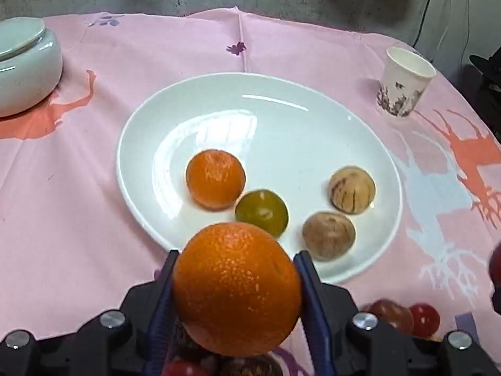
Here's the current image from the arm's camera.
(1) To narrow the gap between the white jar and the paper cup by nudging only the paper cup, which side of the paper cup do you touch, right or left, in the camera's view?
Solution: right
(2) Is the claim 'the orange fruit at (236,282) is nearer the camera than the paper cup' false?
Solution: no
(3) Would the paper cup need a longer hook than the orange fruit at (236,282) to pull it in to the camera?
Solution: yes
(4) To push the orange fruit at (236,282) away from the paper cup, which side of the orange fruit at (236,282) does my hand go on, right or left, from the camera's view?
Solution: right
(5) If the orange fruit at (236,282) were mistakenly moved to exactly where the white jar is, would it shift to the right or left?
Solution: left
